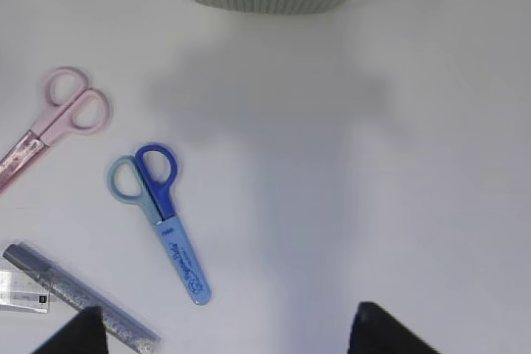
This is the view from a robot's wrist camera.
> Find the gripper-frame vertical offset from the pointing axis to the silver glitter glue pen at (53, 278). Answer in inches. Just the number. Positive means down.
4.4
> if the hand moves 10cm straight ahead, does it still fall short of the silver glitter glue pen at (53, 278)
yes
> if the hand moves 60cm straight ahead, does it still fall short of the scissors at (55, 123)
no
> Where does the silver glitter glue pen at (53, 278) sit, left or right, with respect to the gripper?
left
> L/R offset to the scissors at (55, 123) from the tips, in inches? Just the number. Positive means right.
-4.7
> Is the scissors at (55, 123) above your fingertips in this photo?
yes
